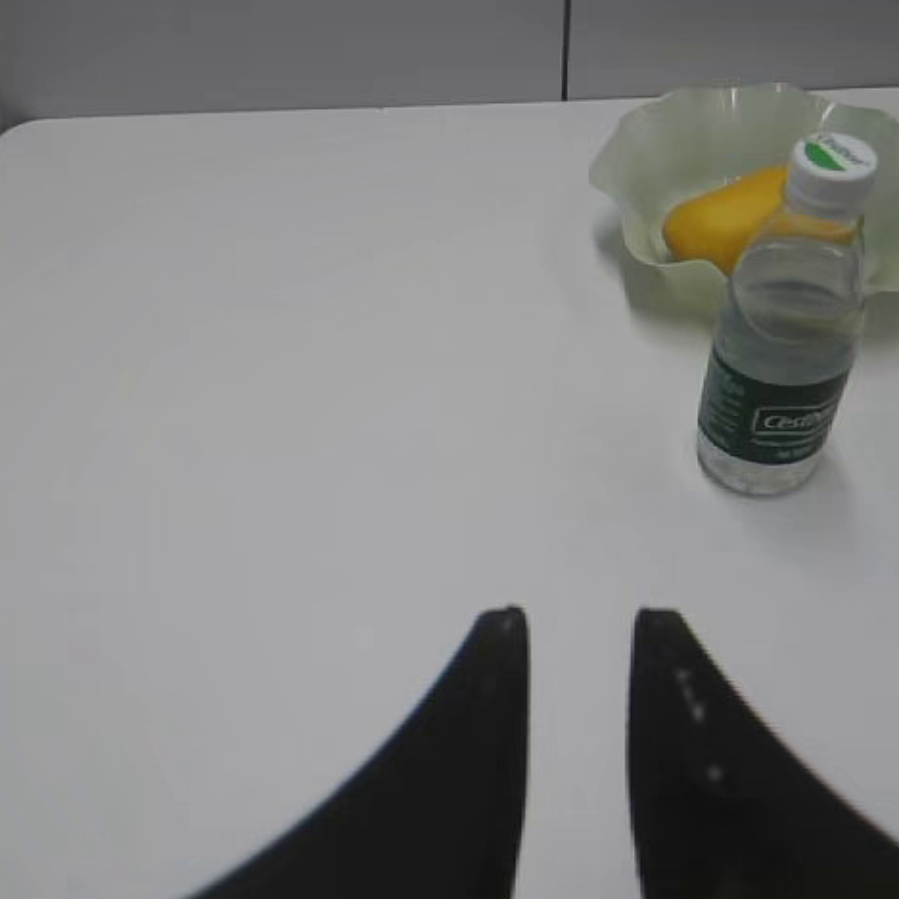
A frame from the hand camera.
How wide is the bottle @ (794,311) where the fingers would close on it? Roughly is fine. About 6 centimetres
